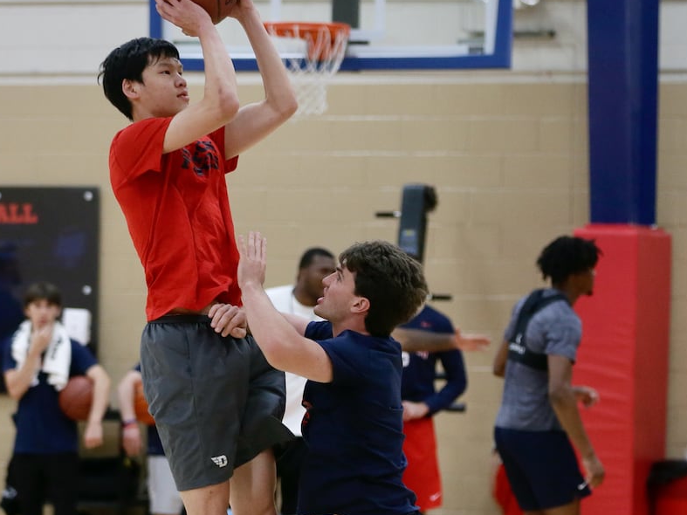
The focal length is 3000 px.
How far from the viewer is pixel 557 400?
1284cm

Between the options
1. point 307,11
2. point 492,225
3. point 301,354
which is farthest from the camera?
point 492,225

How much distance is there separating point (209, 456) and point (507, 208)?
9.48 m

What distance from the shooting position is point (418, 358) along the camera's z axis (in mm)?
14917

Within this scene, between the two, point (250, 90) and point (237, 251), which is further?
point (250, 90)

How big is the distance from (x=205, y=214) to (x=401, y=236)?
301 inches

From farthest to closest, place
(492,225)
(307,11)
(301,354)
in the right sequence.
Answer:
(492,225) → (307,11) → (301,354)

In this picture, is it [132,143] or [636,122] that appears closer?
[132,143]

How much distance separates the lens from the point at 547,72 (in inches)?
683

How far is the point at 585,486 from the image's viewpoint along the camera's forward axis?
13.3 m

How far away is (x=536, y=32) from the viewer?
17338 millimetres

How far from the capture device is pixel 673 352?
1712 cm

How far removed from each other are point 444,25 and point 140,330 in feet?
14.4

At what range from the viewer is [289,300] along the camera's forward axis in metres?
13.8

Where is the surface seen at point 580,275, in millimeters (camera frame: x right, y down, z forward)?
(1041, 79, 13200)

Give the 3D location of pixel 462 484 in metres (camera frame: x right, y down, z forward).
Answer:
(0.69, 1.31, 17.32)

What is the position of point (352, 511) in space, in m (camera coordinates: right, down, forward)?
(0.02, 0.65, 7.72)

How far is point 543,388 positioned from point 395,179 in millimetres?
4403

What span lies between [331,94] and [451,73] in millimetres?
738

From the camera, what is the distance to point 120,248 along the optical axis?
1803 cm

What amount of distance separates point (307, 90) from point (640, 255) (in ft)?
6.65

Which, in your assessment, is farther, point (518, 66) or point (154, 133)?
point (518, 66)

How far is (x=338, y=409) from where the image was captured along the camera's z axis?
25.5 feet
